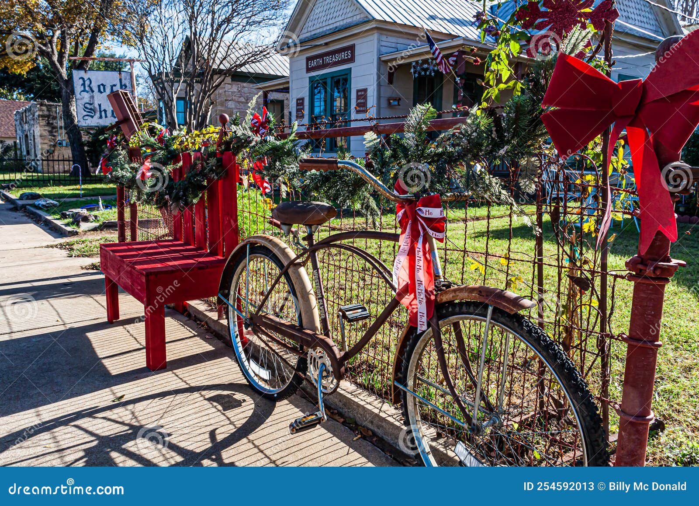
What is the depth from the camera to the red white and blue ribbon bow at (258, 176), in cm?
371.1
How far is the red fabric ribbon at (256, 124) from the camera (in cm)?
350.6
